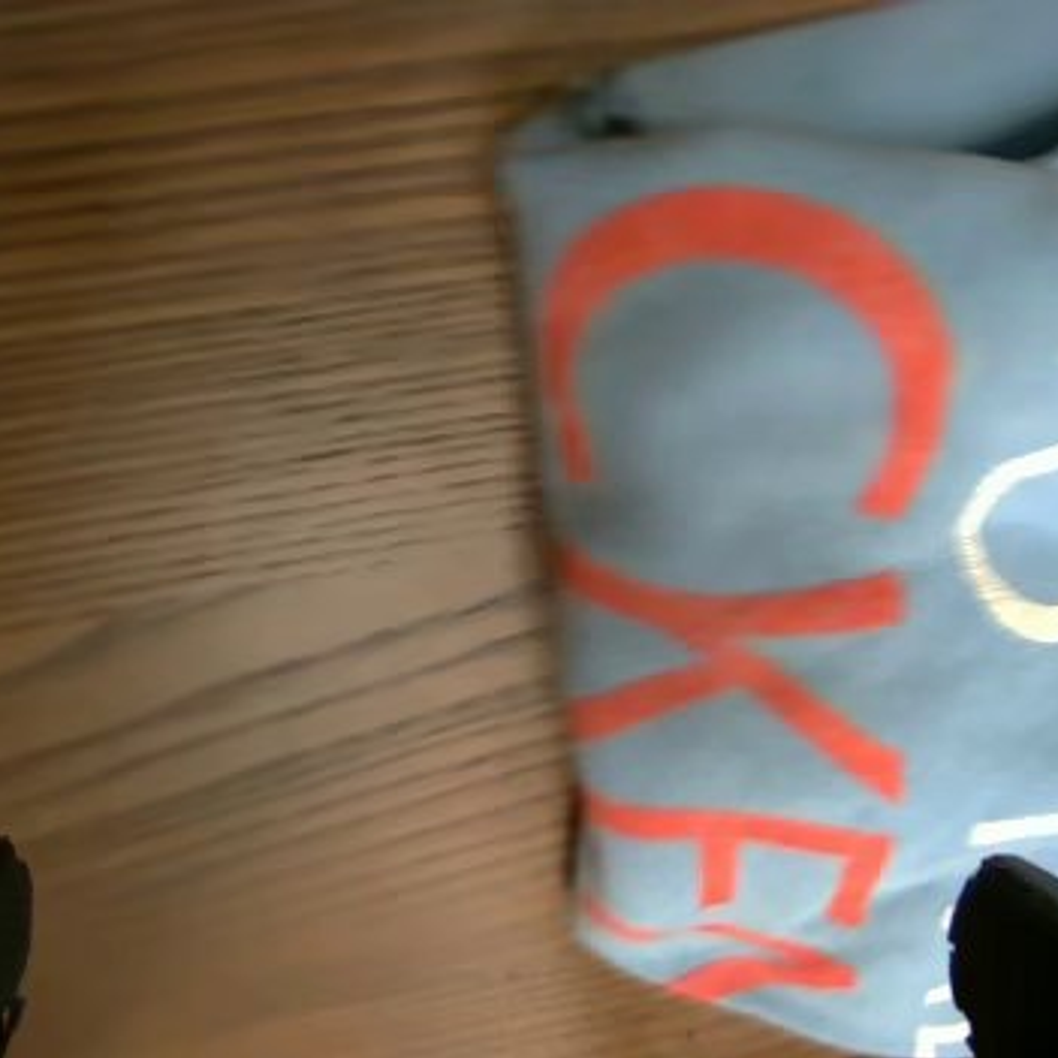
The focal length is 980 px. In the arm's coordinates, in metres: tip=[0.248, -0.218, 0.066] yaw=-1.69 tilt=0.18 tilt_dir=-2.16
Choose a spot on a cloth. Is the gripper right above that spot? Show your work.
Cloth: at (993, 260)
Spot straight below the gripper: (418, 510)
Offset right in the image: about 0.060 m
Offset up in the image: about 0.051 m
Image right, in the arm's axes = (cos(yaw), sin(yaw)) = (cos(-1.69), sin(-1.69)) = (-0.119, -0.993)
Image up, in the arm's axes = (-sin(yaw), cos(yaw)) = (0.993, -0.119)
Move = offset right * image right + offset up * image up = 0.060 * (-0.119, -0.993) + 0.051 * (0.993, -0.119) = (0.044, -0.066) m
Target = tip + move = (0.248, -0.218) + (0.044, -0.066) = (0.292, -0.284) m
Distance to move = sqrt(0.044^2 + (-0.066)^2) = 0.079 m
Lined up (within 0.02 m)? 0.079 >= 0.02, so no
